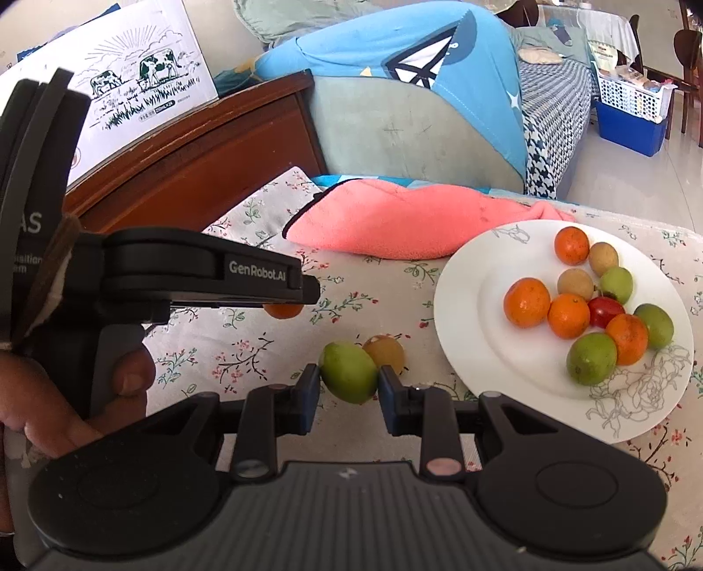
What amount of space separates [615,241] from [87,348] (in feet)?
1.205

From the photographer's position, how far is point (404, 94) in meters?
0.357

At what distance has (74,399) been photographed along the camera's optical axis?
0.090 metres

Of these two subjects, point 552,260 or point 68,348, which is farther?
point 552,260

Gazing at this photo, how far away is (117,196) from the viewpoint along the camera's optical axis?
293 millimetres

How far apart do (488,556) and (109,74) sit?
50.9 centimetres

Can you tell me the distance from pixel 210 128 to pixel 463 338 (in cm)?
36.7

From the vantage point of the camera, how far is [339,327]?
251mm

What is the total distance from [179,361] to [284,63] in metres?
0.476

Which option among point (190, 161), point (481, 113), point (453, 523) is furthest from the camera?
point (190, 161)

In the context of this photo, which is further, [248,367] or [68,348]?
[248,367]

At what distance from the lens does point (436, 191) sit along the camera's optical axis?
32.3 centimetres

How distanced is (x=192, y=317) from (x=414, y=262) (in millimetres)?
229

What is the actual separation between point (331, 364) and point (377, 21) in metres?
0.414

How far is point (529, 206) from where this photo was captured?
302mm

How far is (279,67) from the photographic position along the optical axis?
447 millimetres

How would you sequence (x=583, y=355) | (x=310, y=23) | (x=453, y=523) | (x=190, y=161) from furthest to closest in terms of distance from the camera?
1. (x=310, y=23)
2. (x=190, y=161)
3. (x=583, y=355)
4. (x=453, y=523)

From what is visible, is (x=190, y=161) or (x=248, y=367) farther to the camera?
(x=190, y=161)

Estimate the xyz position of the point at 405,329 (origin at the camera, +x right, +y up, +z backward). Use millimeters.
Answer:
(42, -24, -233)

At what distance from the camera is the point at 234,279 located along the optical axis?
106mm

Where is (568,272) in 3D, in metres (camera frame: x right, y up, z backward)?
(0.157, 0.017, -0.193)

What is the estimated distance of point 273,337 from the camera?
0.260 m

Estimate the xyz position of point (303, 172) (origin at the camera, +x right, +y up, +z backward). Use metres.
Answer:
(-0.065, 0.185, -0.465)
